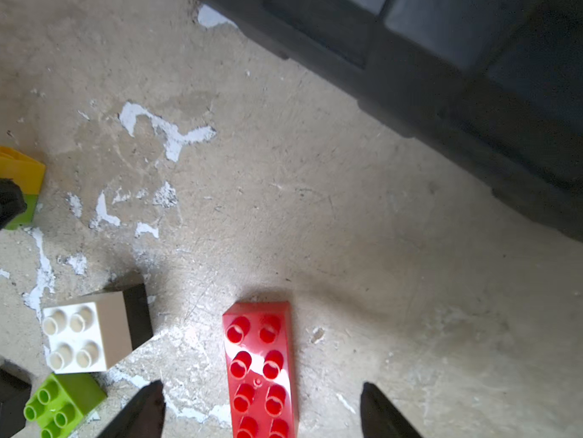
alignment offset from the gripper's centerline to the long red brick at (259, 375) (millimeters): 1 right, 32 down
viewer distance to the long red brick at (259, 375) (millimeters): 141
